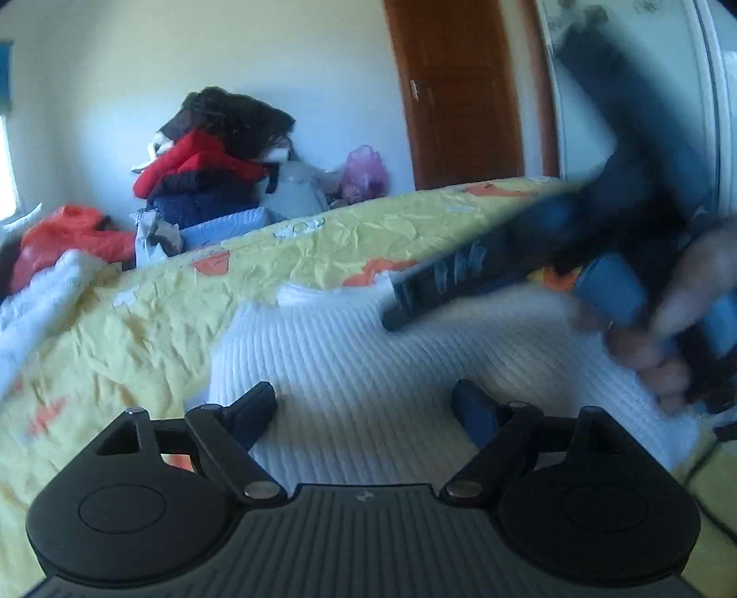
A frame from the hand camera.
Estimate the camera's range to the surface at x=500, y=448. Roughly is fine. Its depth is about 7 centimetres.
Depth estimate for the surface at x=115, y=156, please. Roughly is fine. Looks like 179 centimetres.
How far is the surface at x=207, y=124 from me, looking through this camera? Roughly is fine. Estimated at 143 centimetres.
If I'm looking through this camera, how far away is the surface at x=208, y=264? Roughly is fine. 49 centimetres from the camera.
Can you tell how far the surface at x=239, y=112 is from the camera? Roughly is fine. The surface at x=239, y=112 sits about 156 centimetres away.
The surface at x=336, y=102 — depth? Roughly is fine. It's 192 centimetres away.
